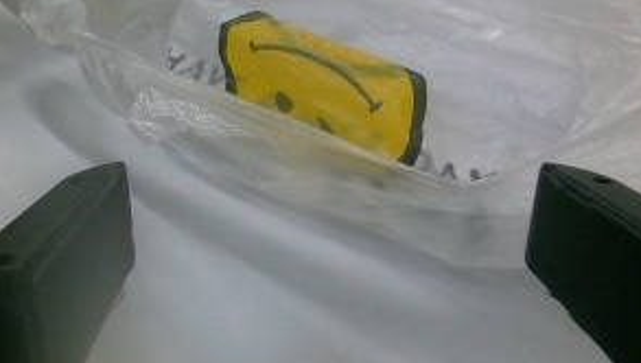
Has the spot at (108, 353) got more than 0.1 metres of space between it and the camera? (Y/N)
Y
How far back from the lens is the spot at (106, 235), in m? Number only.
0.082
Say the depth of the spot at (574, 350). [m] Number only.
0.168
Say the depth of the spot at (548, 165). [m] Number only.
0.093
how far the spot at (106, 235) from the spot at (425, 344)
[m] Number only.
0.125
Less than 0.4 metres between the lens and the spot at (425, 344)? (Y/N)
Y
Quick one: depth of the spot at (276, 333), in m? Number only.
0.176
